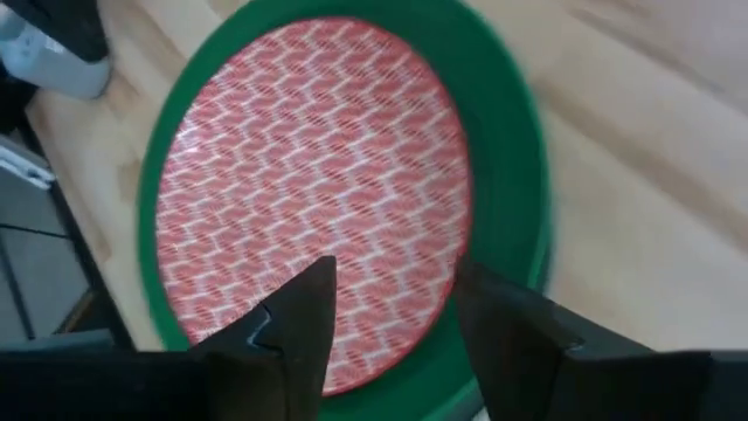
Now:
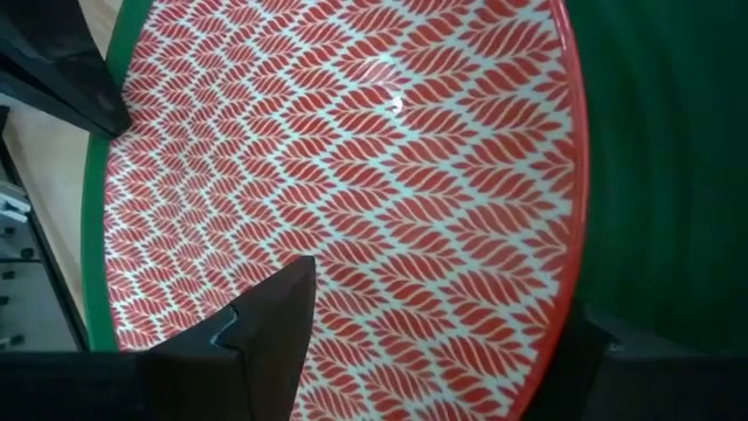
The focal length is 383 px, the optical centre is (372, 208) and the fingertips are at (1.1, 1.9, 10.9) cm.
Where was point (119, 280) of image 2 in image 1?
[168, 249]
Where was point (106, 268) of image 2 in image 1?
[157, 240]
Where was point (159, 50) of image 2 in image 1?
[220, 95]
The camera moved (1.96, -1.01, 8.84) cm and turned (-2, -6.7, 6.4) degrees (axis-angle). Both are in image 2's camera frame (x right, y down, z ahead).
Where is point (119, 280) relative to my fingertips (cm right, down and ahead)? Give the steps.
Same point in image 1: (168, 249)
Lens distortion: small
Corrected for the turn = (168, 249) rotated by (2, 6.7, -6.4) degrees = (228, 253)
Shift in x = 228 − 119 = 109 px
Pixels from centre = 228 − 372 = -144 px
Depth = (focal length × move right − pixels from centre × move ahead) ÷ shift = (383 × 1.96 − (-144) × 8.84) ÷ 109 = (750.68 − (-1272.96)) ÷ 109 = 2023.64 ÷ 109 = 18.6 cm
Right of the camera ≈ -12.5 cm
Down from the camera ≈ 3.5 cm
Offset = (right, down, depth) − fingertips = (-12.5, 3.5, 18.6) − (1.1, 1.9, 10.9) = (-13.6, 1.6, 7.7) cm
Between the fingers? no
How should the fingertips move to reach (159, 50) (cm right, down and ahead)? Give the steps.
Same point in image 1: (220, 95)
Lens distortion: small
Corrected for the turn = (220, 95) rotated by (2, 6.7, -6.4) degrees = (257, 100)
Shift in x = 257 − 159 = 98 px
Pixels from centre = 257 − 372 = -115 px
Depth = (focal length × move right − pixels from centre × move ahead) ÷ shift = (383 × 1.96 − (-115) × 8.84) ÷ 98 = (750.68 − (-1016.6)) ÷ 98 = 1767.28 ÷ 98 = 18.0 cm
Right of the camera ≈ -10.1 cm
Down from the camera ≈ -7.6 cm
Offset = (right, down, depth) − fingertips = (-10.1, -7.6, 18.0) − (1.1, 1.9, 10.9) = (-11.2, -9.5, 7.1) cm
Between the fingers? no
